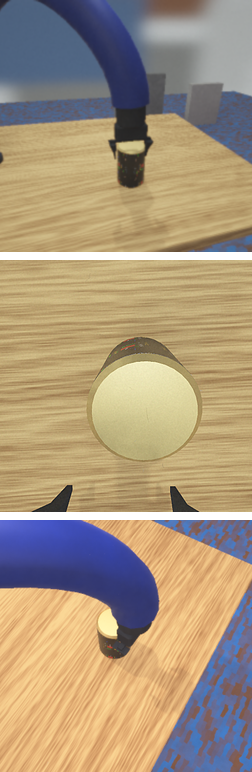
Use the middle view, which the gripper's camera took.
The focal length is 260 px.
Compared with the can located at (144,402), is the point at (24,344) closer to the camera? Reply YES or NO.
NO

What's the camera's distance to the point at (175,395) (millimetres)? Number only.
154

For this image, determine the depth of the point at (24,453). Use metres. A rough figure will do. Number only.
0.29

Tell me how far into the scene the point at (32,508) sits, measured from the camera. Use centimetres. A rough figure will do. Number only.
32

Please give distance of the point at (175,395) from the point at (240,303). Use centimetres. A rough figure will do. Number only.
15

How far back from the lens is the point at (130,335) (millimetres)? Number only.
254

